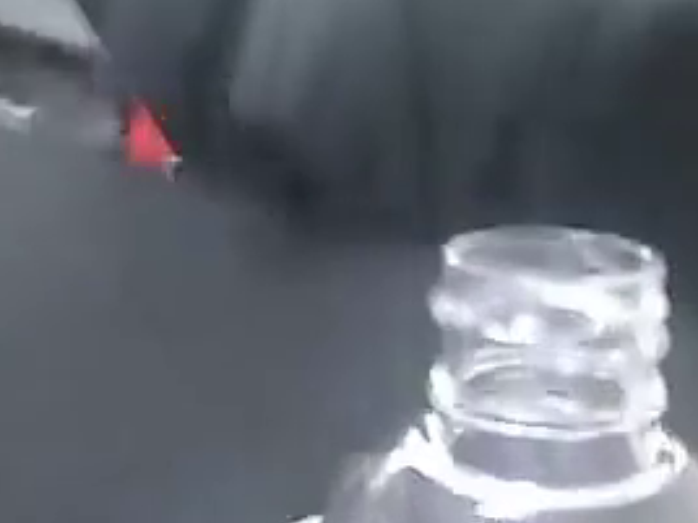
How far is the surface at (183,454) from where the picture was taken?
36.4 cm
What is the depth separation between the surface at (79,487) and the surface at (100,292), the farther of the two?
10.2 cm
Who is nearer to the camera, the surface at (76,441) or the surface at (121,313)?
the surface at (76,441)
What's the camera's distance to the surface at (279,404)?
39.4 cm
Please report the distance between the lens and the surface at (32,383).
39.0 cm
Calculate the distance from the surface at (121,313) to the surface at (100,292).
1.6 cm
